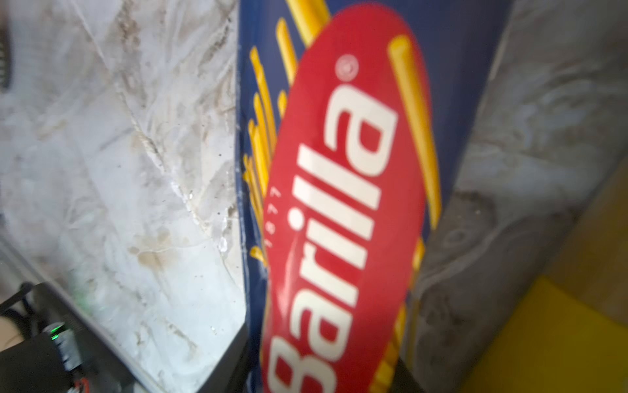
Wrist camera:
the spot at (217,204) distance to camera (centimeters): 12.8
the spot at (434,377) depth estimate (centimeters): 8.6
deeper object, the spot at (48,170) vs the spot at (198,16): spot at (48,170)
